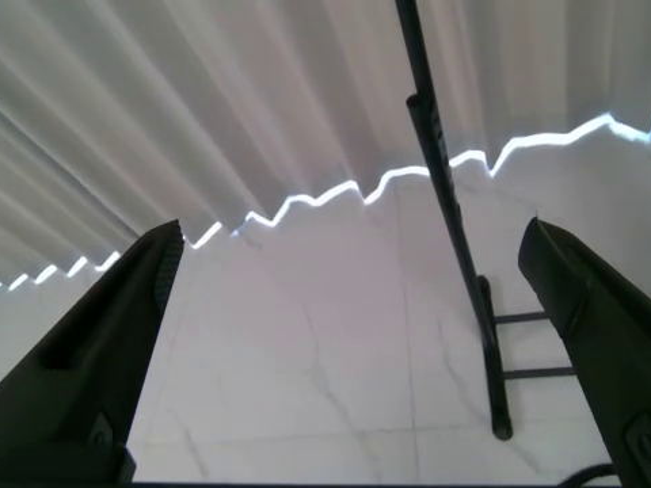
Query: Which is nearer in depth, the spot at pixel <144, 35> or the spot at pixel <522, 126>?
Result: The spot at pixel <144, 35>
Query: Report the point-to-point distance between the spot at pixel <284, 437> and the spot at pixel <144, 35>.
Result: 1.096 metres
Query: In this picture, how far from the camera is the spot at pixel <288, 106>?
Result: 1.310 metres
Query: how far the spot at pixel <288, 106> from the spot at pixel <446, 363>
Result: 0.847 metres
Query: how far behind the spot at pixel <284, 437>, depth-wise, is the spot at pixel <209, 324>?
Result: 0.322 metres
